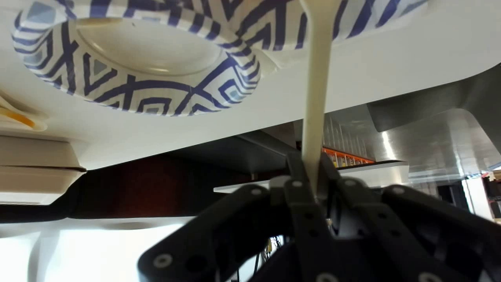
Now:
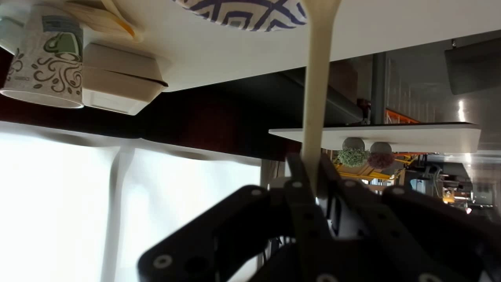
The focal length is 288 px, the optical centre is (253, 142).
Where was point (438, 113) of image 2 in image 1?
[368, 145]
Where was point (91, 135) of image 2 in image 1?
[2, 226]
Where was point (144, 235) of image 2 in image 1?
out of view
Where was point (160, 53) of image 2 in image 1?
[74, 136]
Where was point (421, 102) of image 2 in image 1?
[352, 138]
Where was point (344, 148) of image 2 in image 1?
hidden
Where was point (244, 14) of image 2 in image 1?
[162, 100]
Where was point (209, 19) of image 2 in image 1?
[119, 108]
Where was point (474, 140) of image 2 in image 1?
[405, 174]
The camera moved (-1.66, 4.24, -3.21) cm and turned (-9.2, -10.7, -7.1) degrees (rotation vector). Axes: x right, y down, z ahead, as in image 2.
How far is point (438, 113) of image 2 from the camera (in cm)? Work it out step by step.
In image 1: (368, 145)
Lens distortion: small
Without the rotation = (368, 145) rotated by (9.2, 10.7, 7.1) degrees = (439, 116)
Parallax in y = 116 − 113 = 3 px, too small to triangulate
Depth by eye ≈ 349.0 cm
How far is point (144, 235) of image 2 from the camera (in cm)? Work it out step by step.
In image 1: out of view, so can't triangulate
Depth by eye ≈ 148.9 cm
